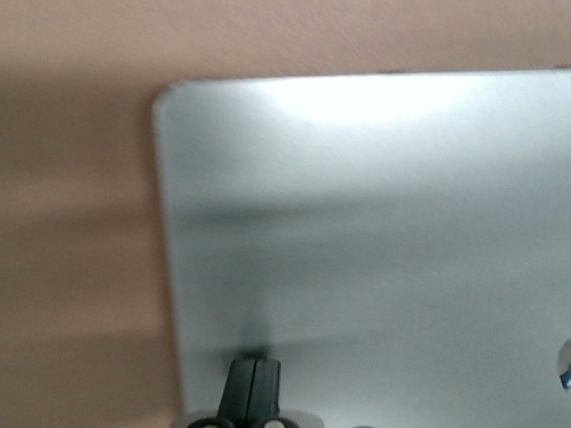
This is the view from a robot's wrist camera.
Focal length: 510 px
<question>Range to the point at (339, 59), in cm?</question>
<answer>14.9 cm</answer>
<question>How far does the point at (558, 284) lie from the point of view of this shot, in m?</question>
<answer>0.190 m</answer>
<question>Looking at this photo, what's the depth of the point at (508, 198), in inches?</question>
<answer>6.8 in</answer>
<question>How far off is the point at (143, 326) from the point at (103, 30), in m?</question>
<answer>0.090 m</answer>
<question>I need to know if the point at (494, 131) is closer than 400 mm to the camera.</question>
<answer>yes</answer>
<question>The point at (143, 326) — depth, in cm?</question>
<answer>16.4 cm</answer>
